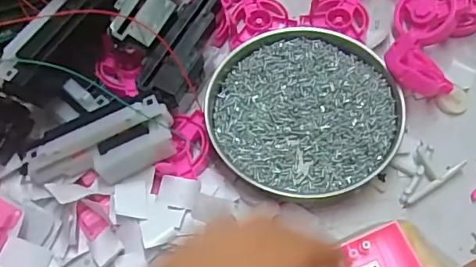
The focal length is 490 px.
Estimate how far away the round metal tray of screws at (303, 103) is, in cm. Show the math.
Edge pixels: (203, 110), (405, 110)
Real span ≈ 14.7 cm
Span in the image = 405 - 203 = 202 px
Distance = focal length · real span / span in the image = 490 · 14.7 / 202 = 35.7 cm
